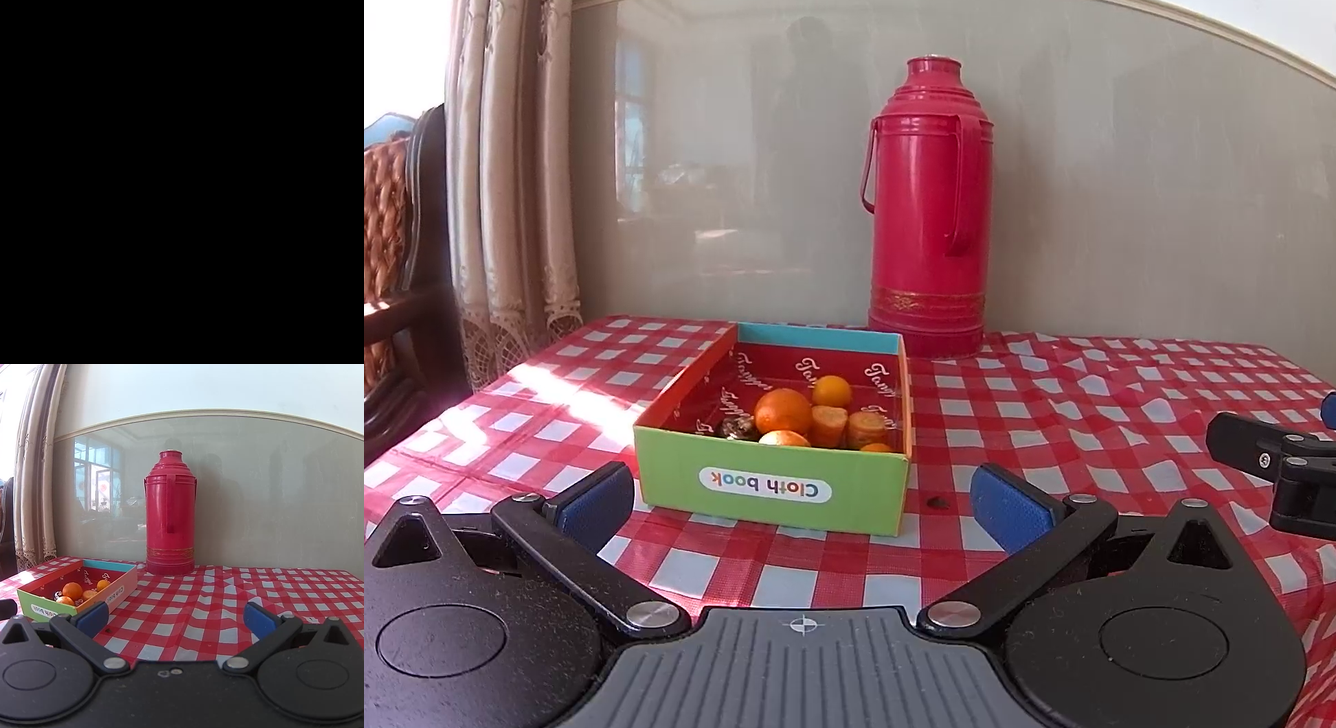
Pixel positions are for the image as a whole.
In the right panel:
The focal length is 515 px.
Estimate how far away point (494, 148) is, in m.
0.61
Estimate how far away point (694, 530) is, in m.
0.29
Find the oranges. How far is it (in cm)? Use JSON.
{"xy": [782, 412], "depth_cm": 36.3}
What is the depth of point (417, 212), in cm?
66.4
